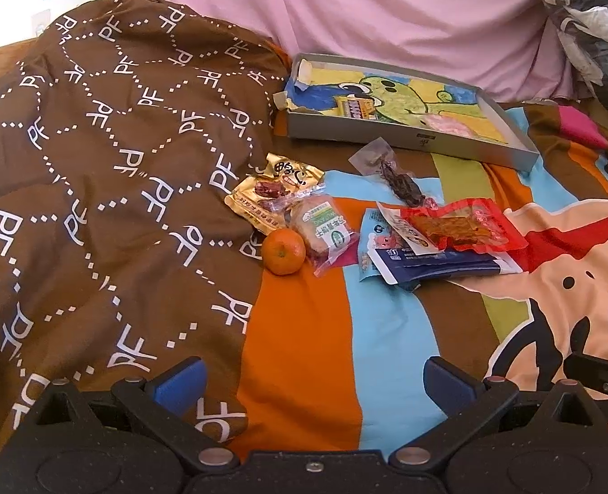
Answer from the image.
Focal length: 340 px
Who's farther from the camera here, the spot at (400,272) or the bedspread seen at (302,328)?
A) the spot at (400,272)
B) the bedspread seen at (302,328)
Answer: A
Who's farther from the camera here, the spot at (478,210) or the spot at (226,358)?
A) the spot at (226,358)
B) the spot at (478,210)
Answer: B
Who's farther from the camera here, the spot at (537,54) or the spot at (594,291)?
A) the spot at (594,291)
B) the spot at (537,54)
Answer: B
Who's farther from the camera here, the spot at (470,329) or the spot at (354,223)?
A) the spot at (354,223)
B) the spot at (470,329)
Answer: A
